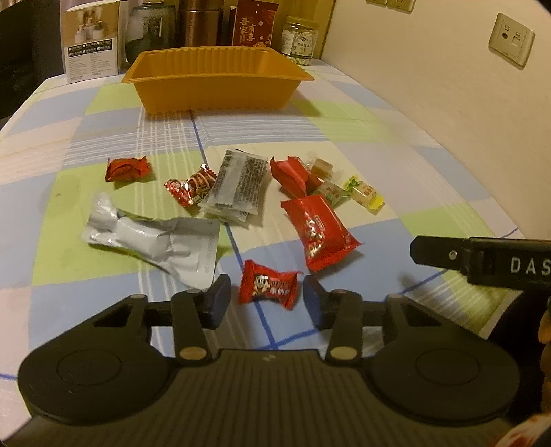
How far does the checked counter near (344, 137) sit from the small red candy near (269, 286) in mm?
280 mm
Please report the distance between the lens and the point at (311, 224). Use mm.
190 mm
What's the camera's distance to the small red candy near (269, 286) in mm?
160 mm
